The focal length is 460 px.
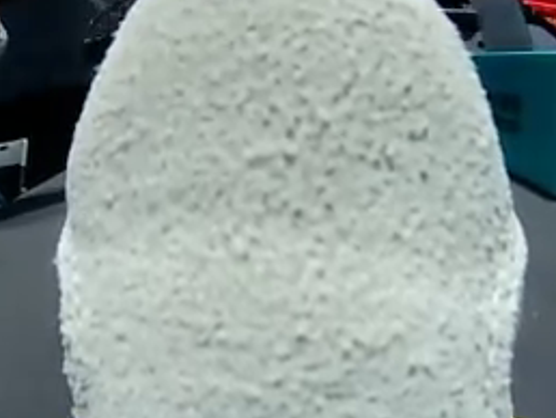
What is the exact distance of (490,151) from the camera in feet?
0.181

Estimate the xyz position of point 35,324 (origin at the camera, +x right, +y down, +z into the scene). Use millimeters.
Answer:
(-136, 61, 224)

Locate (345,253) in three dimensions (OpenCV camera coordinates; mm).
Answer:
(8, 5, 52)

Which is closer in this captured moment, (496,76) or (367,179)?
(367,179)

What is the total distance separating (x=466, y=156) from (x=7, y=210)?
55.7cm

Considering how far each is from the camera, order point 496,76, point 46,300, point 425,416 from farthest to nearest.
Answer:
point 496,76
point 46,300
point 425,416

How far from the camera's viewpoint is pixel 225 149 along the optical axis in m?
0.054

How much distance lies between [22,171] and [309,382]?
7.980 ft

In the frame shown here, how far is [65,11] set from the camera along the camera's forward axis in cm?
237.5

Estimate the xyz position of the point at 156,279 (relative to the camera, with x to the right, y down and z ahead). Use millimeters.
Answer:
(-15, 8, 53)

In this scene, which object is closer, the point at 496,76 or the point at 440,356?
the point at 440,356

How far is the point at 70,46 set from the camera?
2.411 m

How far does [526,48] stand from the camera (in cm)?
72.3

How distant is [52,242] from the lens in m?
0.356

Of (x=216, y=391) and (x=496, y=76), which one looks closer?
(x=216, y=391)

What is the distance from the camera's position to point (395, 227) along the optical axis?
0.052 m

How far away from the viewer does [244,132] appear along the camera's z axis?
0.054 metres

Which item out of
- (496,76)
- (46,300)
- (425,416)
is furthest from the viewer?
(496,76)

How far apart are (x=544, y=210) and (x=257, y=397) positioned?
38.5cm

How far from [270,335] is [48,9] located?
9.806ft

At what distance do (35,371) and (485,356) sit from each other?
0.652 ft

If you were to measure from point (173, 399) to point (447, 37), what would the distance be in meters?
0.058

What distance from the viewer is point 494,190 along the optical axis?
5.4cm
